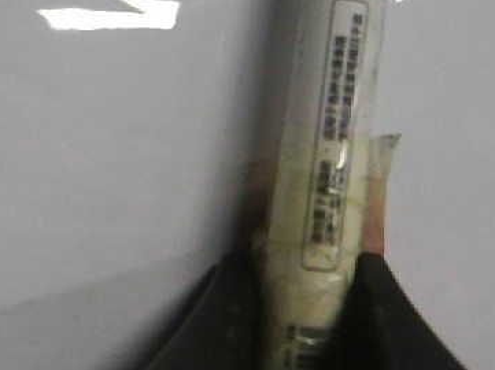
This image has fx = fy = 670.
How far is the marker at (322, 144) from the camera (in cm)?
9.9
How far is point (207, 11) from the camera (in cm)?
11.5
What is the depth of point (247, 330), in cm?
8.8
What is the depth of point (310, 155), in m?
0.098
